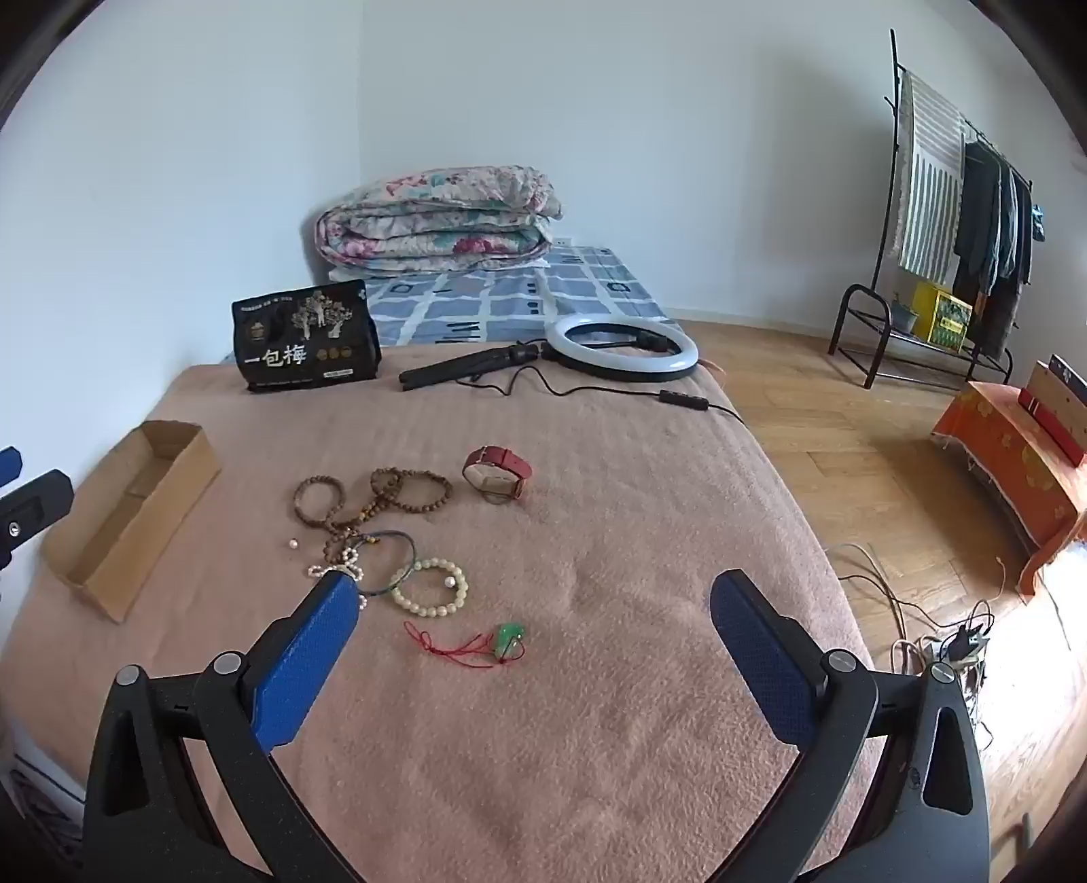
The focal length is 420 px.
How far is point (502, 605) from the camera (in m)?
0.304
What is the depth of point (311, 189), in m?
1.006
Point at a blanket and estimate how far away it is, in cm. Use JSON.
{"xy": [481, 216], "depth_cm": 106.1}
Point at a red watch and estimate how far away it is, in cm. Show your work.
Location: (507, 482)
Edges: (469, 454), (522, 492)
Size in pixels = sqrt((522 - 469)^2 + (492 - 454)^2) = 65 px
Physical size: about 6.1 cm
Distance from the camera = focal length * physical size / size in pixels = 420 * 6.1 / 65 = 39.4 cm
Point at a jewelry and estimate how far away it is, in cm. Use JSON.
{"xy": [409, 605], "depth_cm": 29.6}
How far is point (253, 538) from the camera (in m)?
0.340
